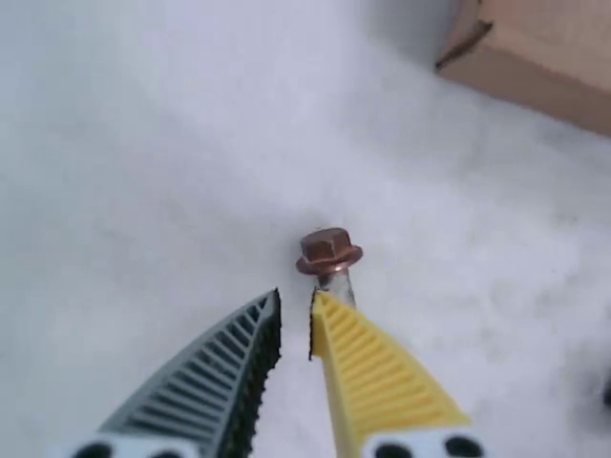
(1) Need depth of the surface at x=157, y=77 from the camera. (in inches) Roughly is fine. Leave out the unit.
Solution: 6
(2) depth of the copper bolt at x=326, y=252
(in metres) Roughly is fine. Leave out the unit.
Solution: 0.13
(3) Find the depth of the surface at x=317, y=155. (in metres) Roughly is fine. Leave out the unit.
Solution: 0.14
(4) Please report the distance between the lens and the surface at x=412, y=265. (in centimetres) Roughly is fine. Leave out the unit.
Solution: 15
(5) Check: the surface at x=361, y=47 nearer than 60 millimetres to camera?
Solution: no
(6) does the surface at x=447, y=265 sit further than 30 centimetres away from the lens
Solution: no
